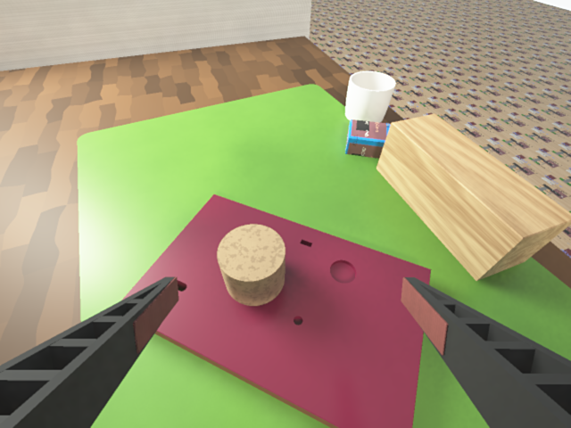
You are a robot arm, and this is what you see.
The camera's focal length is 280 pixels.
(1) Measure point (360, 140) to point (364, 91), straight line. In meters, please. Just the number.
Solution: 0.08
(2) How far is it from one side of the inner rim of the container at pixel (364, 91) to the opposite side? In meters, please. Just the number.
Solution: 0.06
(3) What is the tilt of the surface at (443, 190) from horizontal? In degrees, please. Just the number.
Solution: 90
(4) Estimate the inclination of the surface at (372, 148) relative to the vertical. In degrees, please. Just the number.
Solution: 0
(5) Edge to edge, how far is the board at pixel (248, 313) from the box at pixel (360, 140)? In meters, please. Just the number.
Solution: 0.14
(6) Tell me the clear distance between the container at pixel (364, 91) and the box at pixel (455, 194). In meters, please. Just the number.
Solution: 0.08
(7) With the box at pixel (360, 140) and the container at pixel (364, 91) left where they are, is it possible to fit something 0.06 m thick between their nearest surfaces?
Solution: no
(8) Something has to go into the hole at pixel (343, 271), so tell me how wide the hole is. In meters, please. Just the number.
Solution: 0.02
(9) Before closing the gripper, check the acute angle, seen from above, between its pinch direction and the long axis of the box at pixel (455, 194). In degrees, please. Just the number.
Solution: 69
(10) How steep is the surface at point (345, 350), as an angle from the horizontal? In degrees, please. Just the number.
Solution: 0
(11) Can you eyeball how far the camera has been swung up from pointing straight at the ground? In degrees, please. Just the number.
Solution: 41
